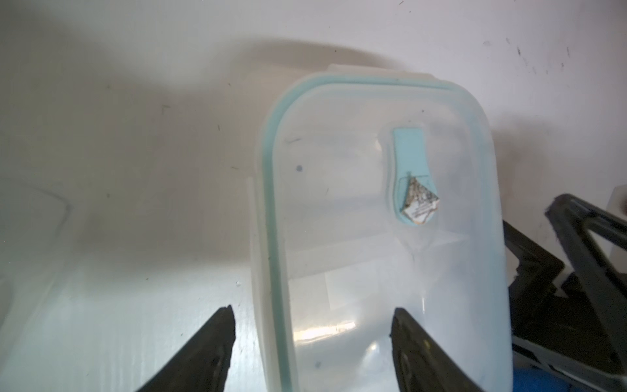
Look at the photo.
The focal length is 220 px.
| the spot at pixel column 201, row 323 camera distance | 5 inches. |
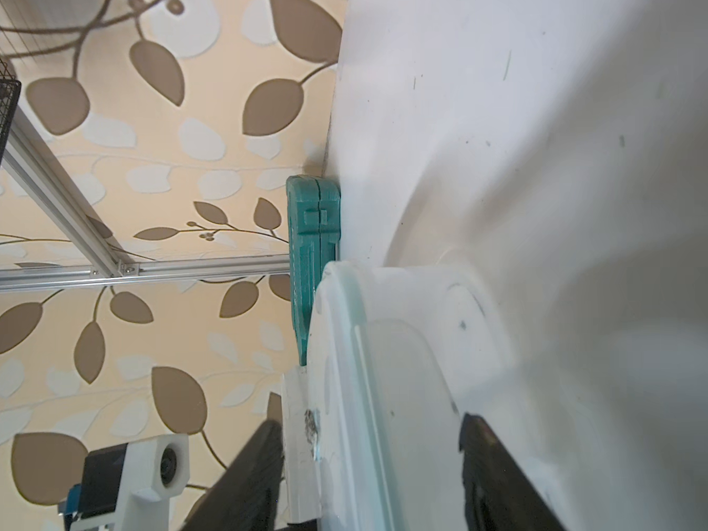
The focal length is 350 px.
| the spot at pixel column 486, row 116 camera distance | 5 inches. |
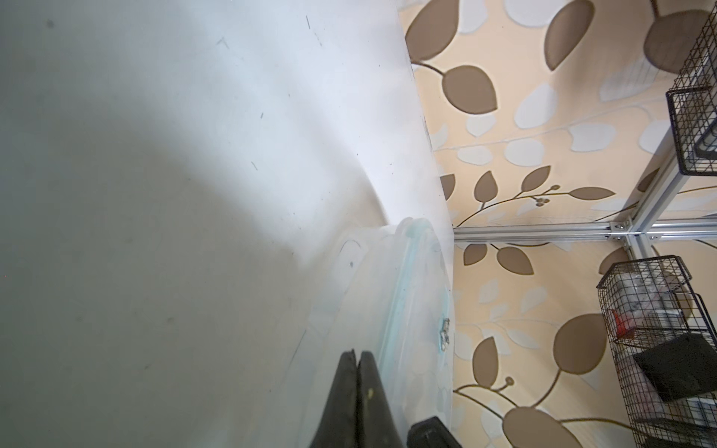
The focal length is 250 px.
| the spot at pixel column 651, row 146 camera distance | 18 inches. |
